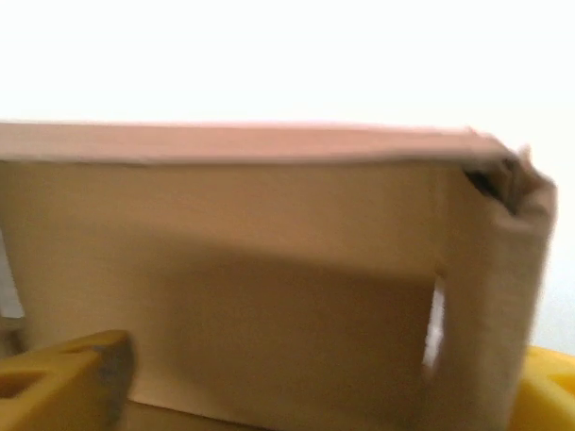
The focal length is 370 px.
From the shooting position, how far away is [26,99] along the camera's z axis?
11.01 inches

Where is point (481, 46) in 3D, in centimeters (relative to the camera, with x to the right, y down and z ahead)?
(13.1, -11.4, 24.4)

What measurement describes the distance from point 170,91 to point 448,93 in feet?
0.621

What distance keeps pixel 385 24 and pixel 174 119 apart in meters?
0.165

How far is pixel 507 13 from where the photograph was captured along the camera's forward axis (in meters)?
0.253

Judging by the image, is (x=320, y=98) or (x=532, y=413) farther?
(x=320, y=98)

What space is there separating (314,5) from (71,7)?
0.212 m

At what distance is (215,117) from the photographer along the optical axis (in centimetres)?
24.9

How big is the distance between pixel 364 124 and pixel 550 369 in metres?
0.181

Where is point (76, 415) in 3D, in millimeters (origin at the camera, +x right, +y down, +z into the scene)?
(-42, 40, 74)

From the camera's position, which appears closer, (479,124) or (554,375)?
(554,375)

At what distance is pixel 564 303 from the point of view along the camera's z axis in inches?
6.92

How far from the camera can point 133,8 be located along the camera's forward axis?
1.005ft

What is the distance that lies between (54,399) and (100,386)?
0.015m

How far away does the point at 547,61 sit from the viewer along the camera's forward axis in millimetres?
233

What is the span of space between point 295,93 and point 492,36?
14.1 cm

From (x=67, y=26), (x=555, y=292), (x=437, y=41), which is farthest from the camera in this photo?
(x=67, y=26)

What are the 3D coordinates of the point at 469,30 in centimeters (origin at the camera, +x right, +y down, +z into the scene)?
(12.7, -12.9, 25.1)

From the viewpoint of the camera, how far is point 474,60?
0.240 m

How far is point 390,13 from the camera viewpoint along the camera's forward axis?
0.876 ft

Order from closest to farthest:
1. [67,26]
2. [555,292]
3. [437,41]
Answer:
[555,292]
[437,41]
[67,26]

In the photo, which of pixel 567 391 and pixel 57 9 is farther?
pixel 57 9

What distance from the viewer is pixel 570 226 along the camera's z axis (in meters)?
0.190
